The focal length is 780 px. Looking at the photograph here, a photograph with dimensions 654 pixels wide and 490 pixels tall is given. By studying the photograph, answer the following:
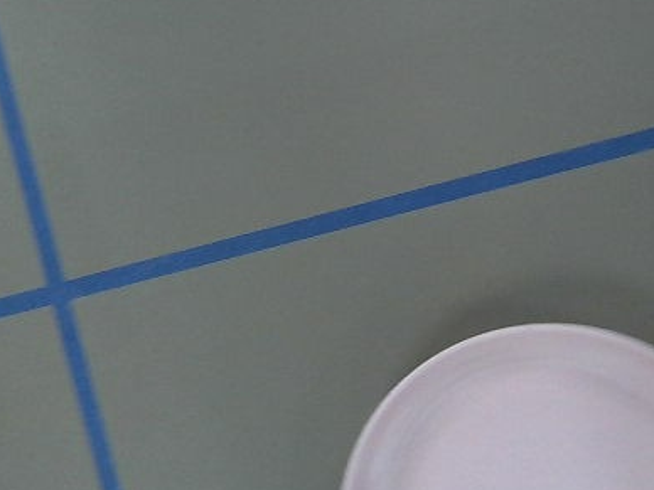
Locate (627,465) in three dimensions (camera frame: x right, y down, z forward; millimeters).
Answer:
(143, 105, 365)

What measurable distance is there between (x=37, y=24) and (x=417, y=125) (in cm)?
20.8

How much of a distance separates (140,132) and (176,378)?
0.422 ft

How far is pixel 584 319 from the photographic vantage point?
1.230 feet

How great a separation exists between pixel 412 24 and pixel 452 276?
0.129m

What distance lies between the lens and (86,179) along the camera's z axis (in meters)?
0.419

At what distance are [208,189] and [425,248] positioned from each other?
116mm

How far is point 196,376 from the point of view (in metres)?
0.409

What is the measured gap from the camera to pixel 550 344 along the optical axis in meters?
0.361

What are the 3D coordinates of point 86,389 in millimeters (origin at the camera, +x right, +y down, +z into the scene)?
(-124, 75, 419)

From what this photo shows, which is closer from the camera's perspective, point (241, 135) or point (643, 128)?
point (643, 128)

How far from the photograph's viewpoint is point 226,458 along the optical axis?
1.333 feet

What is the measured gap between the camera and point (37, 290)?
0.423 meters

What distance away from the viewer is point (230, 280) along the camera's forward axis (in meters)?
0.406

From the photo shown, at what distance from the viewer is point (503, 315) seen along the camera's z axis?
382 mm

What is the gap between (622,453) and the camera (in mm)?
365

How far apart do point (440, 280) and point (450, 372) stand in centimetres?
4.7

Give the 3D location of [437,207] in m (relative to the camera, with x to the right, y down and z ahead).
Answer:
(0.055, -0.019, 0.388)

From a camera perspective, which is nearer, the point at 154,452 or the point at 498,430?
the point at 498,430

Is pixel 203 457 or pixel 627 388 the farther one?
pixel 203 457

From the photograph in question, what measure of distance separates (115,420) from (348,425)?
121 millimetres
